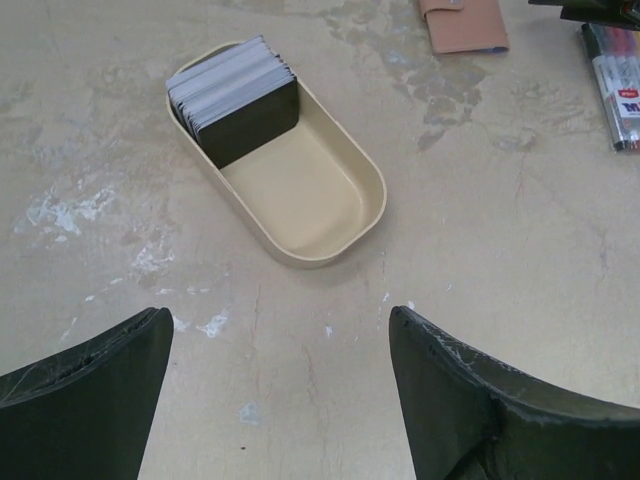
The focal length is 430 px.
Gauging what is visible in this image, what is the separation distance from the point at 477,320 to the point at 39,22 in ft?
1.497

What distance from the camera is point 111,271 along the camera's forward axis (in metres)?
0.320

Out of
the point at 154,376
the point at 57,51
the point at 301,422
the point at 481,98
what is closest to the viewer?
the point at 154,376

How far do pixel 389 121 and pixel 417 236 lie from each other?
11.0 cm

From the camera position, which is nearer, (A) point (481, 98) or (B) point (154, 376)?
(B) point (154, 376)

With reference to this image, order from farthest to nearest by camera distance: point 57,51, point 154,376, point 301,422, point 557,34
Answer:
point 557,34, point 57,51, point 301,422, point 154,376

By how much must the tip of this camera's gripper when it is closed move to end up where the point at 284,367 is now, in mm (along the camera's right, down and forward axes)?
(-13, 70, 176)

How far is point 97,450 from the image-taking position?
9.1cm

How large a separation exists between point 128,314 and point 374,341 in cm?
18.9

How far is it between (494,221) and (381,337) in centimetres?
14.7

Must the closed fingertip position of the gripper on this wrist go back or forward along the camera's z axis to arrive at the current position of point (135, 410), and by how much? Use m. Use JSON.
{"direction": "back", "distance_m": 0.035}

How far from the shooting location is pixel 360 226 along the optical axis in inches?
14.14

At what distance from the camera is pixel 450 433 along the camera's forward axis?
9.1 cm

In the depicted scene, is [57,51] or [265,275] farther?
[57,51]

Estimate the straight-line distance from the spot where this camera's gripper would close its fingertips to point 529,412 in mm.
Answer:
95

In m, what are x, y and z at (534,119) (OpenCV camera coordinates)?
(0.206, -0.116, 0.421)

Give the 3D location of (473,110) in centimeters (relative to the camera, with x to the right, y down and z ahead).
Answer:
(14.4, -12.2, 41.2)

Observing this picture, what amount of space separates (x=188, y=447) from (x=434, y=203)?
0.904ft

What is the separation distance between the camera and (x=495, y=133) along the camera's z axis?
0.409 metres

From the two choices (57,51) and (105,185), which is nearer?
(105,185)

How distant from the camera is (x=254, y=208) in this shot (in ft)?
1.140

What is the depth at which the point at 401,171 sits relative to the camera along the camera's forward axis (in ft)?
1.255

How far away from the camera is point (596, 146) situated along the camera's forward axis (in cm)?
42.3

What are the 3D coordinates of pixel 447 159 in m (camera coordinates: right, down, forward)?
(0.114, -0.073, 0.393)

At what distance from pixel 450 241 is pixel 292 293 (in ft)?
0.470

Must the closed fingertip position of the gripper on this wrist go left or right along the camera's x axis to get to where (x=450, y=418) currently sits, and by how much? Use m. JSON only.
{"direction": "right", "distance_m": 0.042}

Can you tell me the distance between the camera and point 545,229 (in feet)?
1.281
